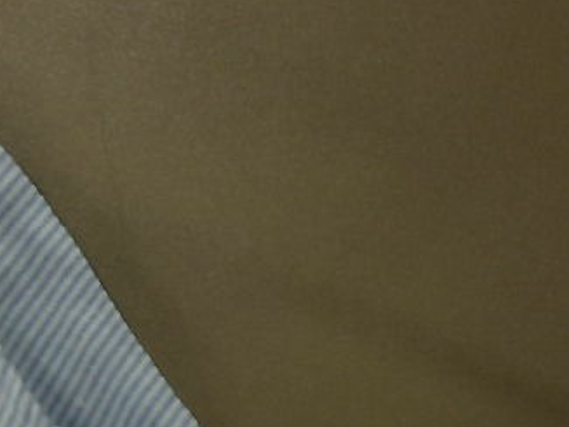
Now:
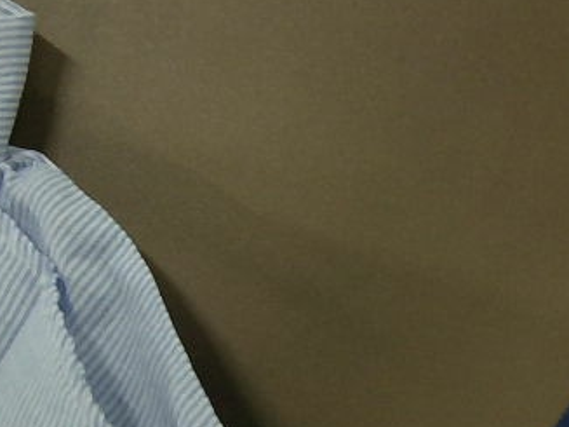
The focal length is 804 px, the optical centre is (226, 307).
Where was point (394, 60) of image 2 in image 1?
out of view
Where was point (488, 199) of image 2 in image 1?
out of view
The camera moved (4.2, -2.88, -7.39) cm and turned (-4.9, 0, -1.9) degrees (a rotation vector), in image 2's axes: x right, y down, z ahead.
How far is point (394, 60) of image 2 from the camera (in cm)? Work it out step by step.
In image 1: out of view, so can't triangulate
Depth ≈ 22.5 cm
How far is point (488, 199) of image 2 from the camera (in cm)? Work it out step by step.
In image 1: out of view, so can't triangulate
Depth ≈ 21.8 cm
